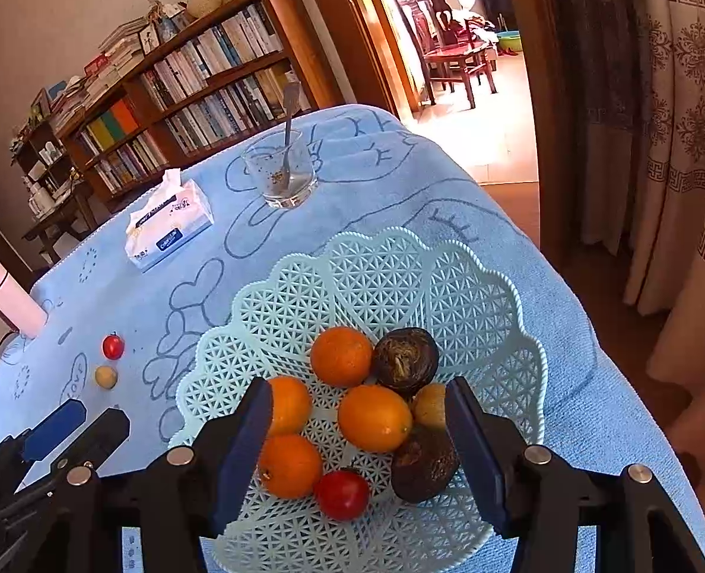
Seen from the camera, the small yellow fruit at 106,376 lies at a depth of 31.2 cm.
Between the pale green lattice basket at 301,290 and the cherry tomato at 342,493, the object deeper in the scene is the pale green lattice basket.
Pixel 189,245 is at a depth of 44.1 cm.
